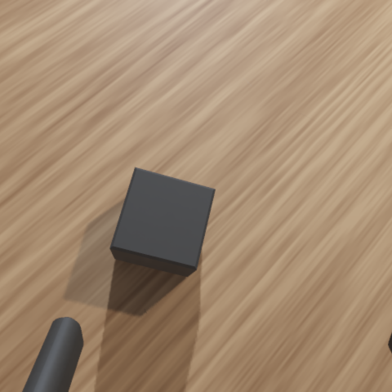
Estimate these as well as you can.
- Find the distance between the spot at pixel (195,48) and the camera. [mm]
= 208
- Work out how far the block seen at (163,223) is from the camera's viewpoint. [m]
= 0.146
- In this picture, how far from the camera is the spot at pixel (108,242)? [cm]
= 17.4
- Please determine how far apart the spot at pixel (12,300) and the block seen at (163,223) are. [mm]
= 71
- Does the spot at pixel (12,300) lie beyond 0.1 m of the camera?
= Yes.
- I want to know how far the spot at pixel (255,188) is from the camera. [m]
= 0.190
